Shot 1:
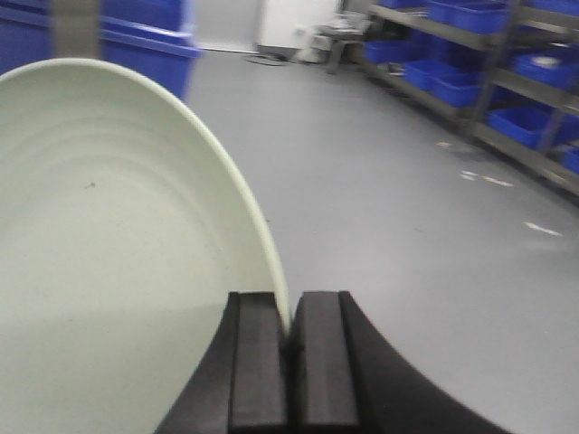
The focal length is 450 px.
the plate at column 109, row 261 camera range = 0.167 metres
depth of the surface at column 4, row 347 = 0.175 metres
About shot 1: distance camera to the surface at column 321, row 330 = 0.098 metres
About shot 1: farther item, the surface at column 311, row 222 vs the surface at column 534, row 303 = The surface at column 311, row 222
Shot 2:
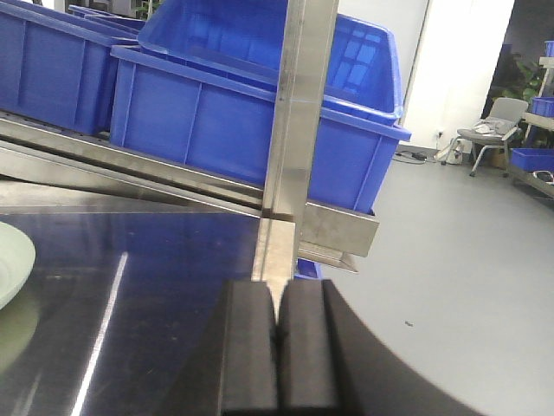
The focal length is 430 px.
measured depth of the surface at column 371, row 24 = 0.901 metres
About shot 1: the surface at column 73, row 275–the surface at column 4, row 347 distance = 0.040 metres
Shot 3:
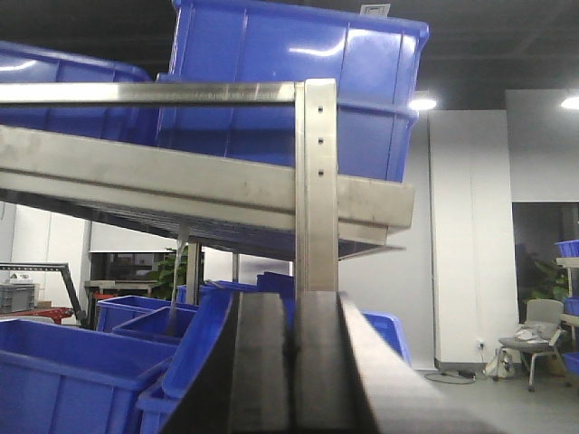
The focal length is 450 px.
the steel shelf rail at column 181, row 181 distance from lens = 0.717 metres
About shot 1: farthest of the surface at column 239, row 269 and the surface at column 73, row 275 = The surface at column 73, row 275
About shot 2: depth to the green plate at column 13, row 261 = 0.388 metres
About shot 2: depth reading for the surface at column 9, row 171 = 0.618 metres
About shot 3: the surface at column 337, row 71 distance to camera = 0.790 metres
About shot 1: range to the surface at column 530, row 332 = 1.479 metres
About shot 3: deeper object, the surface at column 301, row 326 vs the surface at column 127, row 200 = The surface at column 127, row 200
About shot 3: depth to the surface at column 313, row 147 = 0.680 metres
